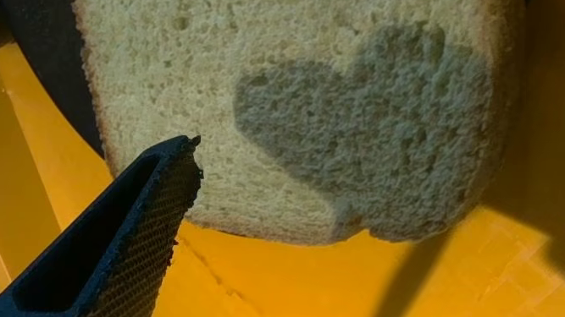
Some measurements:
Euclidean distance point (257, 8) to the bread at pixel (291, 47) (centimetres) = 1.2
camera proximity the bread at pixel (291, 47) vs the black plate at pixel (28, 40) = bread
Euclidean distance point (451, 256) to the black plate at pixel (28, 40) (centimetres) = 16.1
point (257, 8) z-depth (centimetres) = 12.7
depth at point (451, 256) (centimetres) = 14.6
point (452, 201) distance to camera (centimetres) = 10.5
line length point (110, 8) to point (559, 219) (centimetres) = 13.1
